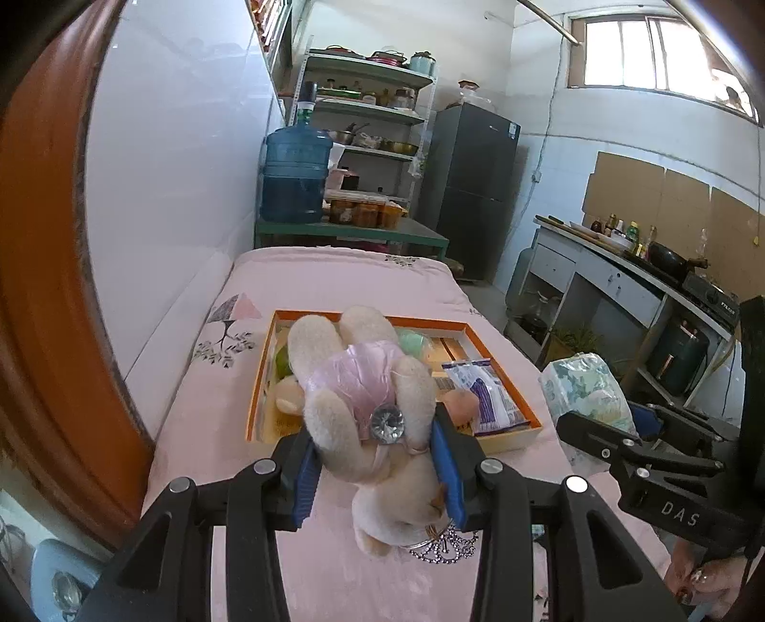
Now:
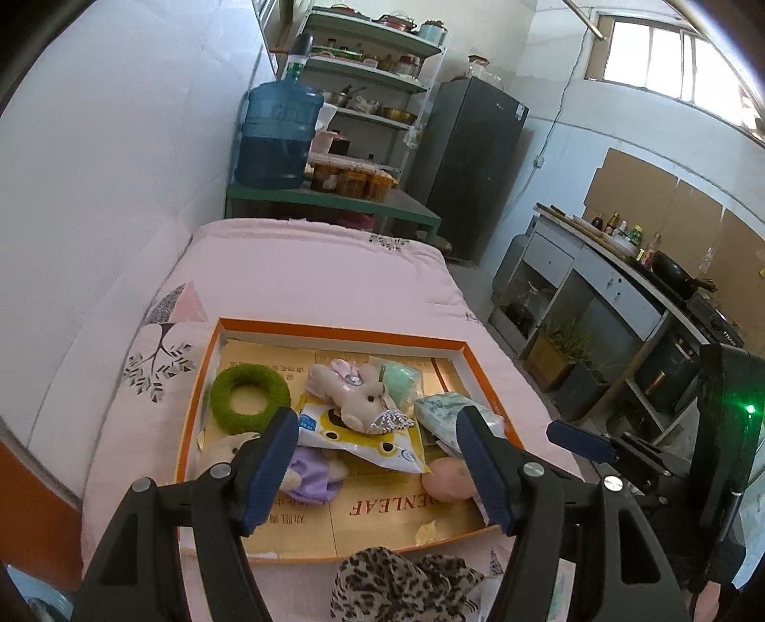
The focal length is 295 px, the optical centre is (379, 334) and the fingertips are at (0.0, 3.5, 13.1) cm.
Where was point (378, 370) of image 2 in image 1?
[397, 336]
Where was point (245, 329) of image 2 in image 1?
[296, 318]
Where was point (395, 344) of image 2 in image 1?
[411, 326]
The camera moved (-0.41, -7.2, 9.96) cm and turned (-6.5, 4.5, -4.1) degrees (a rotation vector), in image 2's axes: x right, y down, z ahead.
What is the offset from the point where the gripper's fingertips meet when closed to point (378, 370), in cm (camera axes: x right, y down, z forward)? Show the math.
Same point in image 1: (397, 336)
Lens distortion: small
Corrected for the turn = (397, 336) rotated by (6.5, -4.5, 4.1) degrees = (375, 303)
Disparity in y = 303 − 370 = -67 px
Pixels from centre = 303 − 334 = -31 px
Depth = (focal length × move down − pixels from centre × move ahead) / disparity = (295 × (-7.2) − (-31) × 9.96) / (-67) = (-2124 − (-308.76)) / (-67) = -1815.24 / (-67) = 27.1 cm
Right of the camera = (x − centre x) × depth / focal length = (378 − 379) × 27.1 / 295 = -0.1 cm
Down from the camera = (y − centre y) × depth / focal length = (370 − 334) × 27.1 / 295 = 3.3 cm
From the fingertips = (right, down, depth) − fingertips = (-0.1, 3.3, 27.1) − (0.0, 3.5, 13.1) = (-0.1, -0.2, 14.0) cm
Between the fingers? no
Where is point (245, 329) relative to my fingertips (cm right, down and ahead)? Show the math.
Same point in image 1: (296, 318)
Lens distortion: small
Corrected for the turn = (296, 318) rotated by (6.5, -4.5, 4.1) degrees = (272, 276)
Disparity in y = 276 − 329 = -53 px
Pixels from centre = 276 − 334 = -58 px
Depth = (focal length × move down − pixels from centre × move ahead) / disparity = (295 × (-7.2) − (-58) × 9.96) / (-53) = (-2124 − (-577.68)) / (-53) = -1546.32 / (-53) = 29.2 cm
Right of the camera ≈ -14.2 cm
Down from the camera ≈ -0.5 cm
From the fingertips = (right, down, depth) − fingertips = (-14.2, -0.5, 29.2) − (0.0, 3.5, 13.1) = (-14.2, -4.0, 16.1) cm
Between the fingers? no
